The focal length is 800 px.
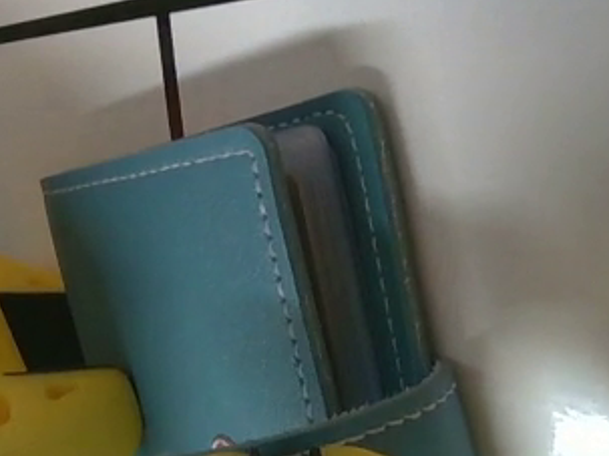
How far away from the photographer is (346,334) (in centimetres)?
11.4

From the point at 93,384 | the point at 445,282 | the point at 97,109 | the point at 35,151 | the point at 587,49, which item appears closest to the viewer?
the point at 587,49

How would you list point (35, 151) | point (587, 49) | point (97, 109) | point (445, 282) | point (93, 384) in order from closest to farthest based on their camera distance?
point (587, 49) < point (445, 282) < point (93, 384) < point (97, 109) < point (35, 151)

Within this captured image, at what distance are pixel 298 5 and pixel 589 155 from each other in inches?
1.97

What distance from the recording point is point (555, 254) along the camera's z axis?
10.3 cm

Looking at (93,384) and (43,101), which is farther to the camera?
(43,101)

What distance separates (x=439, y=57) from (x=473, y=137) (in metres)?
0.012

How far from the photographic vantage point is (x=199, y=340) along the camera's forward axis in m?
0.128

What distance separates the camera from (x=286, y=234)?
0.356 ft

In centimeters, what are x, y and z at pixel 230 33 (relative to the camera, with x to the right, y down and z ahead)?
(-1.3, -3.3, 13.2)

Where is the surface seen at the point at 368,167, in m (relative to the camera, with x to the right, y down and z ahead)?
(0.009, -0.009, 0.112)

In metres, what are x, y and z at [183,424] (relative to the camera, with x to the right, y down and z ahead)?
(-0.021, 0.034, 0.137)

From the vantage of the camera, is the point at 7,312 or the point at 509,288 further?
the point at 7,312

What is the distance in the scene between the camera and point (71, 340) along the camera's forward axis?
0.174m

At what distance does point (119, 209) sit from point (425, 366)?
5.9 centimetres

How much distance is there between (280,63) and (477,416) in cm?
6.1

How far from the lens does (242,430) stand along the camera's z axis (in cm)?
12.5

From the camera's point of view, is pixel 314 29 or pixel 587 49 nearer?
pixel 587 49

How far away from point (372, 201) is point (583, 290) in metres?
0.030

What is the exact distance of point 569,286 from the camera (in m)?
0.103

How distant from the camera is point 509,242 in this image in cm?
10.7

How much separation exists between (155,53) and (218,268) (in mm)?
49

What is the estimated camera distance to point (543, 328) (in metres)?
0.107
